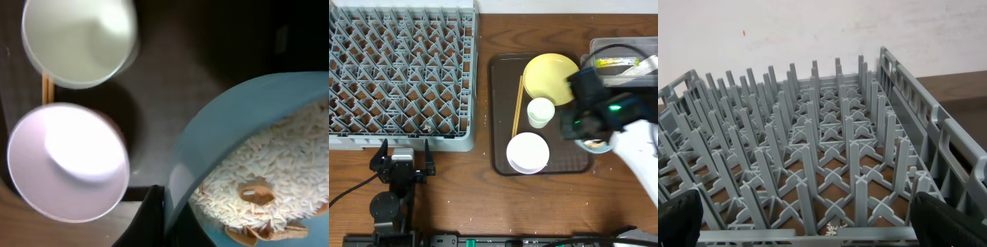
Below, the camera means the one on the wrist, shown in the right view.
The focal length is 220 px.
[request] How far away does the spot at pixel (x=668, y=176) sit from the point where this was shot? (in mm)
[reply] 348 millimetres.
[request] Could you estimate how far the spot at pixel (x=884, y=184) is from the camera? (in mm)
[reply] 295 millimetres.
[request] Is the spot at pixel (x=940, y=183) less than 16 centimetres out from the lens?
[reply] No.
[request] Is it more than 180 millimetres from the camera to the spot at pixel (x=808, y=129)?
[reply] Yes.
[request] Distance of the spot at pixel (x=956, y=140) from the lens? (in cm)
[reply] 23 centimetres.
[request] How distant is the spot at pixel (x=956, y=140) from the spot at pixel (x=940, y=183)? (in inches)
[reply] 3 inches.
